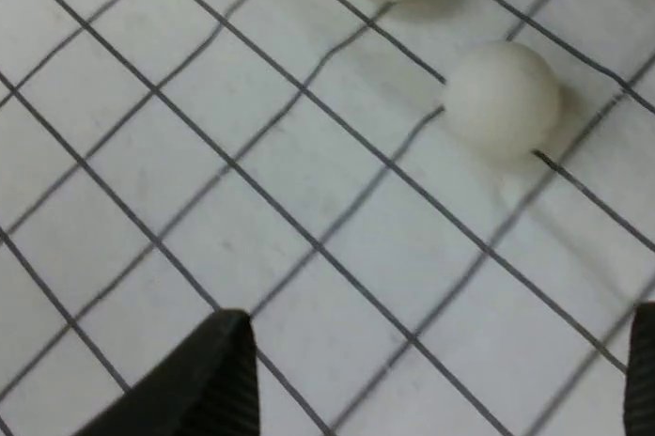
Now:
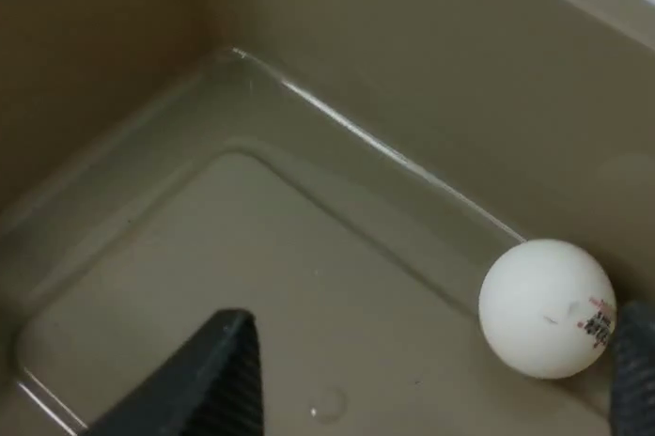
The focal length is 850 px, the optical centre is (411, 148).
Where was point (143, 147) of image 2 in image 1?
out of view
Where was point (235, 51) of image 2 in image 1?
out of view
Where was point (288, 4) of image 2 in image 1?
out of view
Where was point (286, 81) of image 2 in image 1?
out of view
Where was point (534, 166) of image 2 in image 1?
out of view
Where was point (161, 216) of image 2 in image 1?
out of view
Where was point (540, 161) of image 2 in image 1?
out of view
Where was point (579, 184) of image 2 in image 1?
out of view
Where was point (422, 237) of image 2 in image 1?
out of view
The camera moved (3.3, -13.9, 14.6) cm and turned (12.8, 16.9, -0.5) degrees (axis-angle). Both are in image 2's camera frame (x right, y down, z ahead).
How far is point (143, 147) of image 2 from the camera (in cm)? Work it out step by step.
Match in image 1: out of view, so can't triangulate
Estimated depth ≈ 30.2 cm
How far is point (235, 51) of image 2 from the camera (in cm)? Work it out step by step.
Match in image 1: out of view, so can't triangulate
Estimated depth ≈ 32.2 cm
